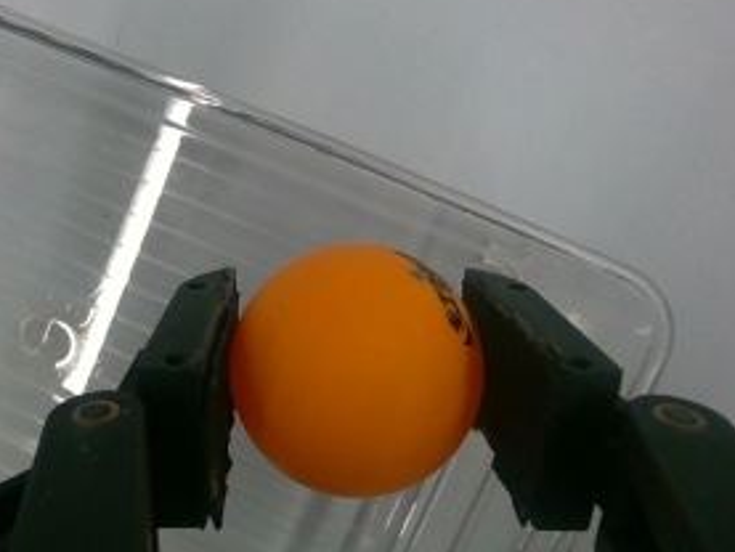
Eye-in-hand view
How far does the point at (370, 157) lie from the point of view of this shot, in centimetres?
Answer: 17.2
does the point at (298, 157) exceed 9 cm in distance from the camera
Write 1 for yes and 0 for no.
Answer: 1
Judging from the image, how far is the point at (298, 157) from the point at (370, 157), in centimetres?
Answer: 2.1
